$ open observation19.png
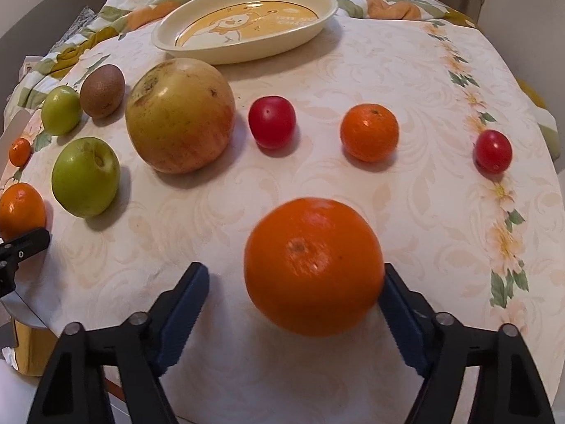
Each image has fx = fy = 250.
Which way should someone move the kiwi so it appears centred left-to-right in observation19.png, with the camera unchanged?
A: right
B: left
A: right
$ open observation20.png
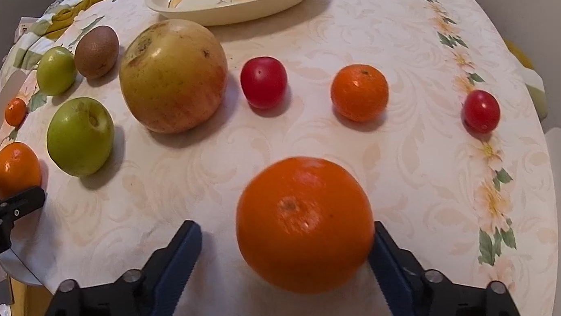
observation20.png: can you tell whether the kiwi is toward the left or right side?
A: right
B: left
B: left
